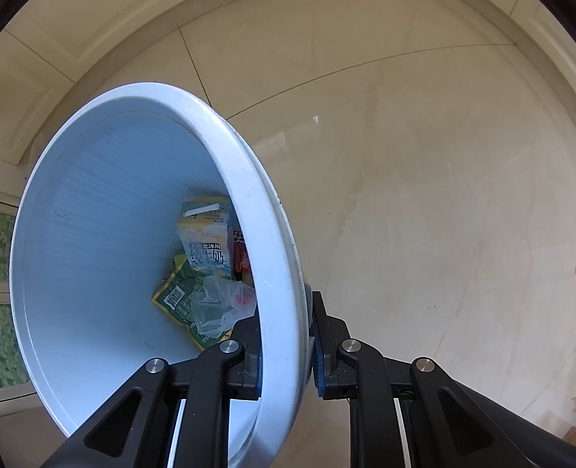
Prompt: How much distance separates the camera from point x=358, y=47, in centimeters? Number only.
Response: 35.7

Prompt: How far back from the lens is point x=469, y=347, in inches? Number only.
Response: 10.2

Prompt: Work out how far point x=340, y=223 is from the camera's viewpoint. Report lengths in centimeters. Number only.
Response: 30.7

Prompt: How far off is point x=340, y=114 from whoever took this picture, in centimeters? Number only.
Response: 33.1

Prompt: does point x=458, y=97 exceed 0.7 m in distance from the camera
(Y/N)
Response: N

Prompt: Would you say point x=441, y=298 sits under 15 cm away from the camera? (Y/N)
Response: N

